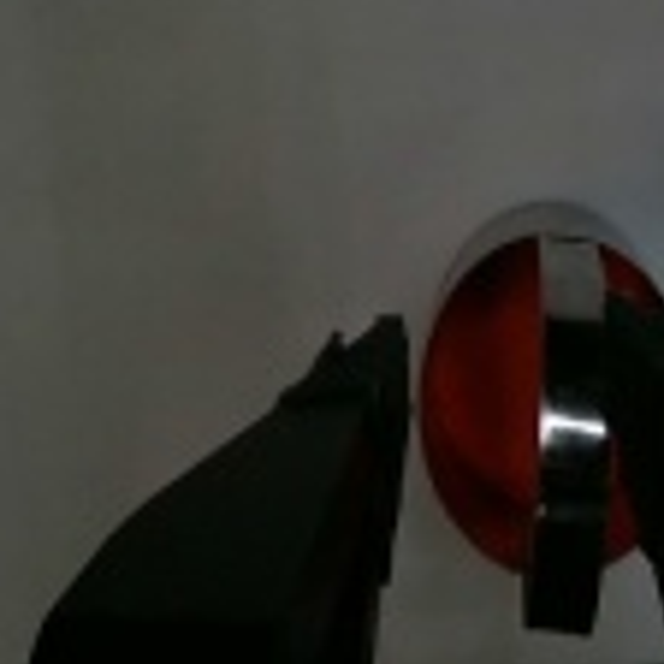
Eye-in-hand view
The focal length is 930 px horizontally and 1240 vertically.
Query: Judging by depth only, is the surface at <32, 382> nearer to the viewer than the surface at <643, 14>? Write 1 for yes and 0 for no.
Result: 0
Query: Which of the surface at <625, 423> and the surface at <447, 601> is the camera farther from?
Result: The surface at <447, 601>.
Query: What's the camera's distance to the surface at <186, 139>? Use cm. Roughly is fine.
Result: 22 centimetres.
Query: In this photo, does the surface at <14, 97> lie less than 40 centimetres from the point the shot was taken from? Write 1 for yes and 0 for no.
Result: 1
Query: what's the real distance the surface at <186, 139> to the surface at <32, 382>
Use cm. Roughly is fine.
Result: 6 centimetres.
